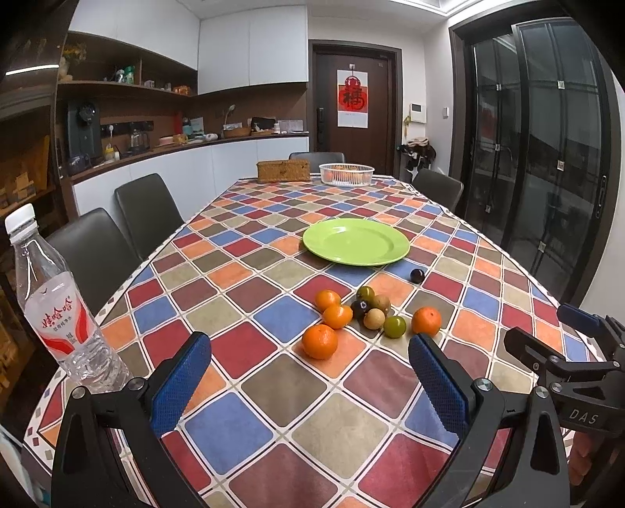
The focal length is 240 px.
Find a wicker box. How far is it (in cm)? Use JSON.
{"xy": [283, 170], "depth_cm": 108.4}
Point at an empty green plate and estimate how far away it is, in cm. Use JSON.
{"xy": [356, 241], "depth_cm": 50.7}
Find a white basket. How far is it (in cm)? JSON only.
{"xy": [347, 173], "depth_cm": 99.9}
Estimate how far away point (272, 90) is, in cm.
183.9
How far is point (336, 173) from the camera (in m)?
1.00
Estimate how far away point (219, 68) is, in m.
1.49
